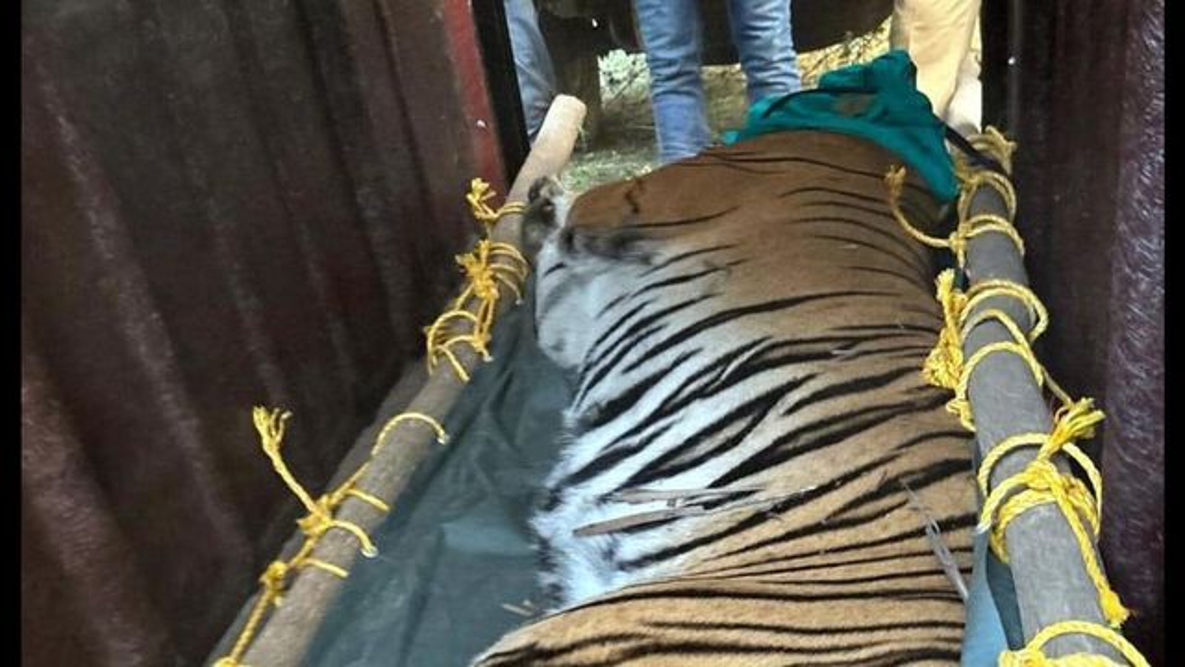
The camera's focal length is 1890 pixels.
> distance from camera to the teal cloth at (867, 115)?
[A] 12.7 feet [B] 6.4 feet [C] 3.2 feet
[A] 12.7 feet
